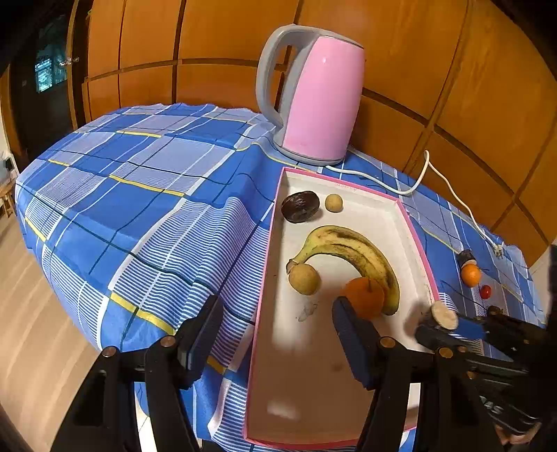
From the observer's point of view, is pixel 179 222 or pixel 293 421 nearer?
pixel 293 421

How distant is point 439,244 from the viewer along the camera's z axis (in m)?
0.30

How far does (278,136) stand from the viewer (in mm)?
351

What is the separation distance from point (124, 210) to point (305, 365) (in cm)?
26.6

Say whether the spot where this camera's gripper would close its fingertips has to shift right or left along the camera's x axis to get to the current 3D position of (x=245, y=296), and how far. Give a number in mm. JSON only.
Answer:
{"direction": "left", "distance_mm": 27}

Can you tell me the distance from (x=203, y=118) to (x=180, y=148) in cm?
18.9

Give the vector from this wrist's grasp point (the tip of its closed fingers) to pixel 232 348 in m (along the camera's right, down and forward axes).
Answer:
(-0.034, 0.047, 0.016)

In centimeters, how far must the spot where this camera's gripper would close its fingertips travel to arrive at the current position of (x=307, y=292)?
5.9

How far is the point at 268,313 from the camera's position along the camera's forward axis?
6.70 inches

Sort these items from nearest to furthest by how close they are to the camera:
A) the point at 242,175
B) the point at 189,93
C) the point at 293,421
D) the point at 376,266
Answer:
the point at 293,421 < the point at 376,266 < the point at 242,175 < the point at 189,93

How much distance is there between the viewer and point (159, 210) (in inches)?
9.12

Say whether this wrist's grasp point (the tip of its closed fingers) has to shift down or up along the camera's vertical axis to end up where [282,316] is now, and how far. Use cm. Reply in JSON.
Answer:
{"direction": "down", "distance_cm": 2.8}

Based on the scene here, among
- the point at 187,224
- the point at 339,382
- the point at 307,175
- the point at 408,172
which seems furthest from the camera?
the point at 408,172

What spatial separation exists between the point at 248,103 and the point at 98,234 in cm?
52.0

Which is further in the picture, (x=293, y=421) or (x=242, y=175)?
(x=242, y=175)

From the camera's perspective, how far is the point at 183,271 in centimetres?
17.9

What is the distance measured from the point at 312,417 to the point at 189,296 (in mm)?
131

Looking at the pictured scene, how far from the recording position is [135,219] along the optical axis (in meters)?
0.21

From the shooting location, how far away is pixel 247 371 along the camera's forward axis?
0.457ft

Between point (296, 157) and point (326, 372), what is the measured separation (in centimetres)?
33.0

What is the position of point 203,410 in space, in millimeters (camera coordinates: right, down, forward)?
(-52, 120, 110)

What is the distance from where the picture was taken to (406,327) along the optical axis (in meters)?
0.18

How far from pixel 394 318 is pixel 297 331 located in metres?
0.11

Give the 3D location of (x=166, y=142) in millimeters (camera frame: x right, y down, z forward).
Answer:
(-218, -198, 350)

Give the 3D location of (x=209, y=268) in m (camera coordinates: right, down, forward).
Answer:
(-0.053, 0.021, 0.161)

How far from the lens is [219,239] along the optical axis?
0.18 metres

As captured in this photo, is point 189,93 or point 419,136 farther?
point 189,93
